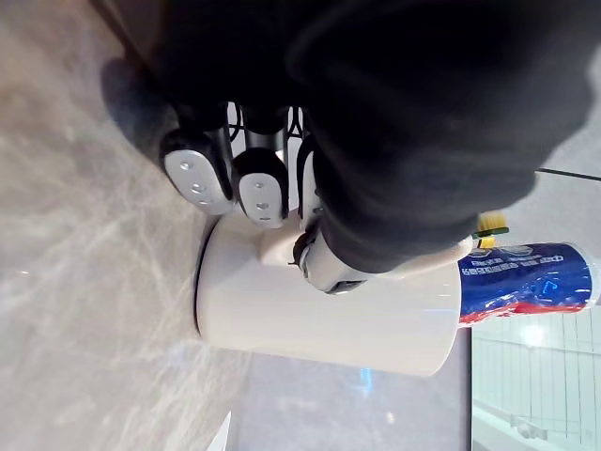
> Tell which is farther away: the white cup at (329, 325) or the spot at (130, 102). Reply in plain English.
Between the spot at (130, 102) and the white cup at (329, 325), the one that lies farther from the camera is the white cup at (329, 325).
